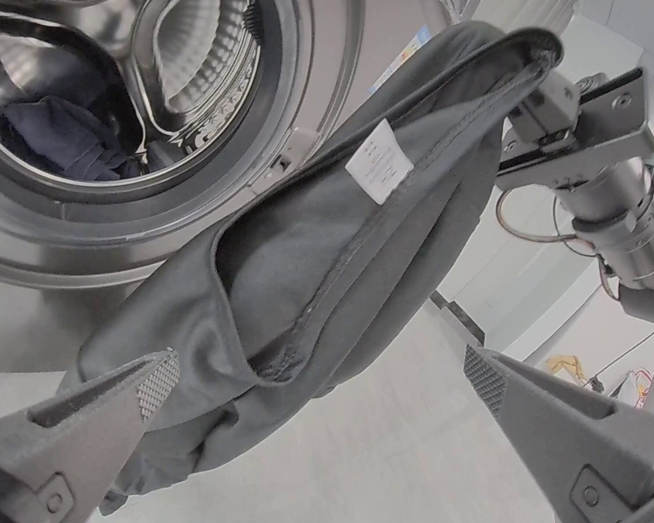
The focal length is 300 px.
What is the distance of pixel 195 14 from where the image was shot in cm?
35.7

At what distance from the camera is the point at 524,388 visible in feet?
0.236

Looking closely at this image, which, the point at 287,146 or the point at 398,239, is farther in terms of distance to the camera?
the point at 287,146

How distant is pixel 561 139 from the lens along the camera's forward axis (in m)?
0.120

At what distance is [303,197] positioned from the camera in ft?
0.401

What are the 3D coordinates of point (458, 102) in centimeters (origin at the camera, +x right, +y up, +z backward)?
(5.7, 6.6, -11.1)

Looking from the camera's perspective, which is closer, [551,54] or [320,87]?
[551,54]

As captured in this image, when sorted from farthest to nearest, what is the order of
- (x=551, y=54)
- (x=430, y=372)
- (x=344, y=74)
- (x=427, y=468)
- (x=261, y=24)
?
(x=430, y=372)
(x=427, y=468)
(x=344, y=74)
(x=261, y=24)
(x=551, y=54)

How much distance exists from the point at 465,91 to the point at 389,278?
89 mm

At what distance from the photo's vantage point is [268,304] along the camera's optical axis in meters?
0.126

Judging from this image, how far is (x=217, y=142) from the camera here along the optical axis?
0.330 metres

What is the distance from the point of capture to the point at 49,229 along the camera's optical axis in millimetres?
215

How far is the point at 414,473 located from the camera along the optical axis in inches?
30.61

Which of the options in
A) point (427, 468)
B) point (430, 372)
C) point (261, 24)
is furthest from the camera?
point (430, 372)

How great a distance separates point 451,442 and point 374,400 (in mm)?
371

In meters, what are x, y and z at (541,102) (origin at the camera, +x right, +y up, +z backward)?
(0.106, 0.072, -0.115)

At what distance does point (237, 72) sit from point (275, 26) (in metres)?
0.331

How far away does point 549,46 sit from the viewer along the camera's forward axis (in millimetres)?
87

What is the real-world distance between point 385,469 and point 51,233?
2.826 ft

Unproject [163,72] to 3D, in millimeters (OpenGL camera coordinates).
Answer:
(-280, 311, -404)

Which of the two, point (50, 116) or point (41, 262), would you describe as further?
point (50, 116)

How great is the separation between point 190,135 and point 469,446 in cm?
135.9

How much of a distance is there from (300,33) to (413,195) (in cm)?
21.6
